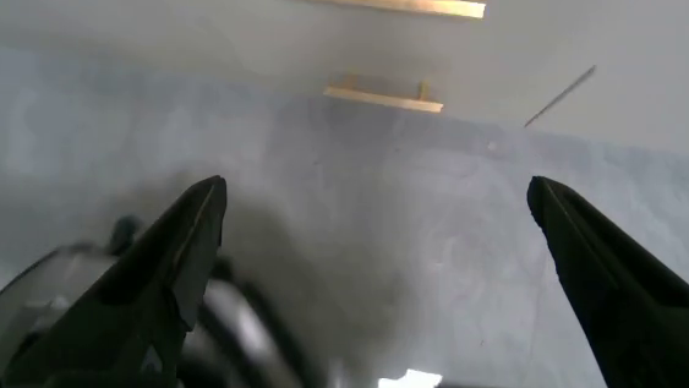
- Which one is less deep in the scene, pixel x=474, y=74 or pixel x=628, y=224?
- pixel x=474, y=74
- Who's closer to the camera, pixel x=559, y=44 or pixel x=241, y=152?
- pixel x=559, y=44
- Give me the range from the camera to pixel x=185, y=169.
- approx. 718 millimetres
